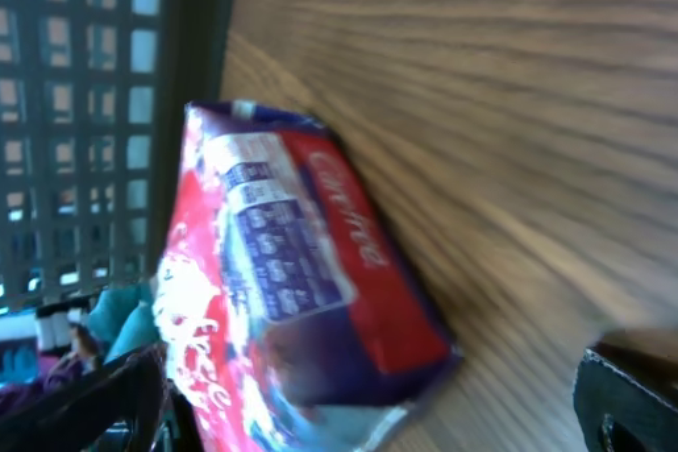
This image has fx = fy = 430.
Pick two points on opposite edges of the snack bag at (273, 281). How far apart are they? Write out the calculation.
Physical size ~ 8.8 cm
Endpoints: (169, 343), (378, 219)
Apparent size = sqrt((378 - 169)**2 + (343 - 219)**2) = 243 px
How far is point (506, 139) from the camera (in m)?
0.115
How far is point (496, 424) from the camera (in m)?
0.120
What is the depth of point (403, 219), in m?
0.150
